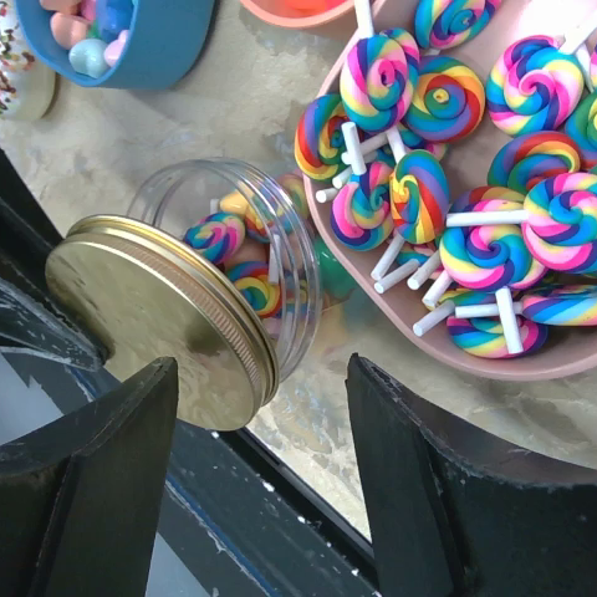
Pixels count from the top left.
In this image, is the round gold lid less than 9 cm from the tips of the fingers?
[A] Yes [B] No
A
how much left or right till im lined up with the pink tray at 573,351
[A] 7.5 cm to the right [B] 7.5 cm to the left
A
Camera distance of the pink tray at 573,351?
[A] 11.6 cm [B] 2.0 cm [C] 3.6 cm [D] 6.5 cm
A
